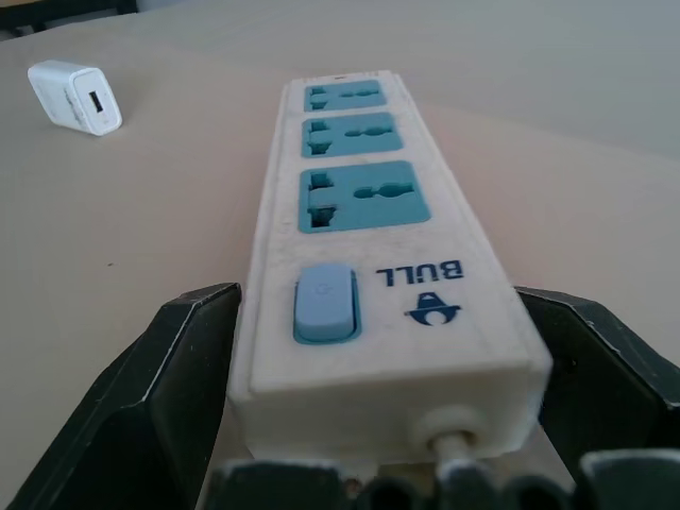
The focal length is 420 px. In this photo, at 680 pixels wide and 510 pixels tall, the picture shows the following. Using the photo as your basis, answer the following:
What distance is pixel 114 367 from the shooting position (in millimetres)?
65

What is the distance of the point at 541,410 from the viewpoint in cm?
7.7

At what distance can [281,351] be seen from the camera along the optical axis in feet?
0.233

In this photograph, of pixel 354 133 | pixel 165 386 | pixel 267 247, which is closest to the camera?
pixel 165 386

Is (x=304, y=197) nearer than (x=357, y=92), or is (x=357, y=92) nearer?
(x=304, y=197)

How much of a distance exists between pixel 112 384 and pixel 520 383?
6.3 centimetres

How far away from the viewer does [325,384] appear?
0.218 feet

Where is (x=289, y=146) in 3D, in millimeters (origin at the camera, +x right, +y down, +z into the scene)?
(-14, -34, 129)

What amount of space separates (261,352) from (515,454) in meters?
0.059

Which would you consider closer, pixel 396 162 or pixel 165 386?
pixel 165 386

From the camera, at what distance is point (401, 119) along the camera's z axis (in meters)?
0.138

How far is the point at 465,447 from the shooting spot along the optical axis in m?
0.071

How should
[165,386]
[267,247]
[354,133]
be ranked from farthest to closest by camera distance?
[354,133]
[267,247]
[165,386]

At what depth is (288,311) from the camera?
0.077 m

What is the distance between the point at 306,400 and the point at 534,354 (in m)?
0.037

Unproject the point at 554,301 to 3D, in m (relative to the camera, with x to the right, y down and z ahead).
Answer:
(0.040, 0.008, 0.077)

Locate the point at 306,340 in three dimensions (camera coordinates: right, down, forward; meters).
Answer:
(-0.005, 0.015, 0.072)

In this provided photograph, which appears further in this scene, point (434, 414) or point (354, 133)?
point (354, 133)

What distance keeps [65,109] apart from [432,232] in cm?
27.0

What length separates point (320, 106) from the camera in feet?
0.506

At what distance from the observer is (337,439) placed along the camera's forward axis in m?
0.072

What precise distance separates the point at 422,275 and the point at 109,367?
0.056m

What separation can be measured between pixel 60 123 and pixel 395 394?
0.999ft
